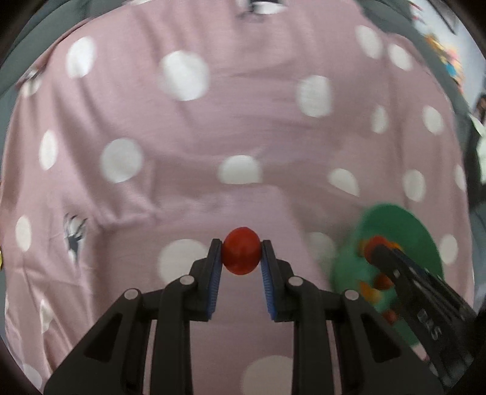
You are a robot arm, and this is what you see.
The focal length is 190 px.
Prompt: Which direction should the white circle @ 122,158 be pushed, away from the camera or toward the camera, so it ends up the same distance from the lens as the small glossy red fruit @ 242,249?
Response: toward the camera

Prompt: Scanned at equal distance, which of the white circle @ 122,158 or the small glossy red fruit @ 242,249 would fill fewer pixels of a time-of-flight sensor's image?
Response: the small glossy red fruit

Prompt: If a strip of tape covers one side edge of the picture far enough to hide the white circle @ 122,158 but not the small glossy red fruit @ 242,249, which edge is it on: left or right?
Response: left

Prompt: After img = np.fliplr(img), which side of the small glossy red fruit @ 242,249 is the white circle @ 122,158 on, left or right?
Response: right

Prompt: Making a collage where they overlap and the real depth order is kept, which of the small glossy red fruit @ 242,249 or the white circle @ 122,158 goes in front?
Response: the small glossy red fruit

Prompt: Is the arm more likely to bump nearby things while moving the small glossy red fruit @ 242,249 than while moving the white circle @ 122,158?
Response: no

